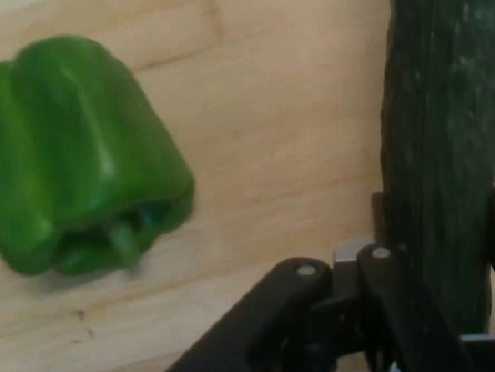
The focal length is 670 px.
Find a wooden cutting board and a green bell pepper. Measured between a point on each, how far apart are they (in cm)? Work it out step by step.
Wooden cutting board: at (276, 73), depth ≈ 28.5 cm
Green bell pepper: at (71, 157), depth ≈ 22.9 cm
Offset across the image ≈ 7.3 cm
Depth offset = 28.5 - 22.9 = 5.6 cm
Straight-line distance = sqrt(offset across the image^2 + depth offset^2) = sqrt(7.3^2 + 5.6^2) = 9.2 cm
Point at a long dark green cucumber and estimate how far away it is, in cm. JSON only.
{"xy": [454, 51], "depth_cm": 16.5}
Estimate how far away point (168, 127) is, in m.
0.288
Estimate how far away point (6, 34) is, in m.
0.314
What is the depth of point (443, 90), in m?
0.167
